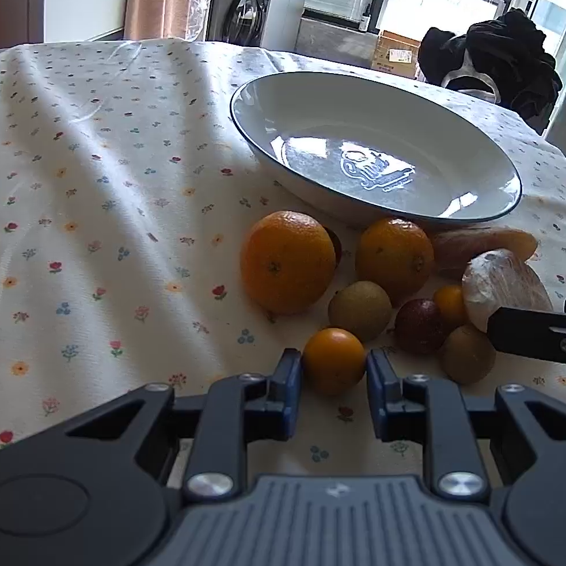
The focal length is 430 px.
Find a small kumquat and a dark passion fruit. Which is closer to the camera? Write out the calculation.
Small kumquat: at (334, 360), depth: about 14.6 cm
Dark passion fruit: at (419, 326), depth: about 18.4 cm
Depths: 14.6 < 18.4
Closer: small kumquat
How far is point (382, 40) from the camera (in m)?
2.230
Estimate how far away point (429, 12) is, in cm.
245.5
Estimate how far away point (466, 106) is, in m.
0.514
